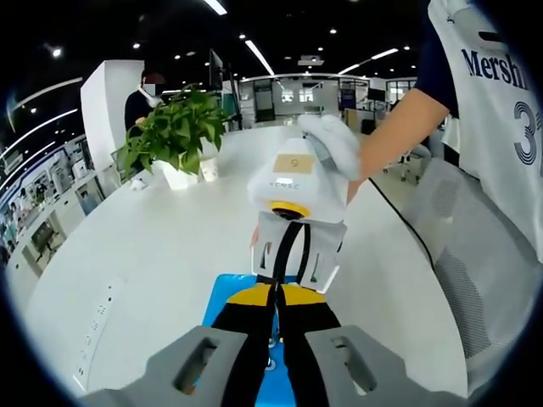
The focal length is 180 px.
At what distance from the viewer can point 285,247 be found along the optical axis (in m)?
0.17

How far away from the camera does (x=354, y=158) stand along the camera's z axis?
0.356ft

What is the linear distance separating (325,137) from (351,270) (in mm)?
220

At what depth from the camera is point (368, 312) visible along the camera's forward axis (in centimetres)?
18.2

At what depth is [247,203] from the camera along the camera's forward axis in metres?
0.45

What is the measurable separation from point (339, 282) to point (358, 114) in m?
5.21

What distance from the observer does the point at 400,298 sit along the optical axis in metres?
0.18

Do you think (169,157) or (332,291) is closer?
(332,291)

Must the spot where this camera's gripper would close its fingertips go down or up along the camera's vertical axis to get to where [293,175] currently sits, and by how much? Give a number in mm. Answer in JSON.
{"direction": "up", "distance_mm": 76}

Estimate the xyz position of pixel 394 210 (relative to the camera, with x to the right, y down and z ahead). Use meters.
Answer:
(0.287, 0.016, 0.358)

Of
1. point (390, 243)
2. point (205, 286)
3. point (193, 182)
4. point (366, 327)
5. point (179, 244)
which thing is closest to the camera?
point (366, 327)

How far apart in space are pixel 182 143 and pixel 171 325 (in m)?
0.46

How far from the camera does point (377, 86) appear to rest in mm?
4329

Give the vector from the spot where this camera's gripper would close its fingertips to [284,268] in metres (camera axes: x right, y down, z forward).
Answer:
(0.007, 0.004, 0.051)

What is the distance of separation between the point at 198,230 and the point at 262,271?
0.849 ft

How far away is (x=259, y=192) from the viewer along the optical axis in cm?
11.7

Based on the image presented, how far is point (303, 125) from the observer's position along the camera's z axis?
0.403 feet

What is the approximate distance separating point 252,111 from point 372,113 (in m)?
3.75

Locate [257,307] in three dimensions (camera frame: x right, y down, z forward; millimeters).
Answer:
(-8, 53, 81)

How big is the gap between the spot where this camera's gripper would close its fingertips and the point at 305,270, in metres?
0.04

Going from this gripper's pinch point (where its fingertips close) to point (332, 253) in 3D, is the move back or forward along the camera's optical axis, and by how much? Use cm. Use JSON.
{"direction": "forward", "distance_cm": 3.5}

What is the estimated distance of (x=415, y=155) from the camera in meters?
1.75

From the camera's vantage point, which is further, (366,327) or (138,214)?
(138,214)

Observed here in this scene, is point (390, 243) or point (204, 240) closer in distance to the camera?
point (390, 243)

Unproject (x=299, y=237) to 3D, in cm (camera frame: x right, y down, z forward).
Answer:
(4.7, 6.3, 32.6)

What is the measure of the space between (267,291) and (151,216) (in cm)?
48.4

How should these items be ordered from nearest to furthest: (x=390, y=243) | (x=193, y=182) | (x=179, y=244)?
1. (x=390, y=243)
2. (x=179, y=244)
3. (x=193, y=182)
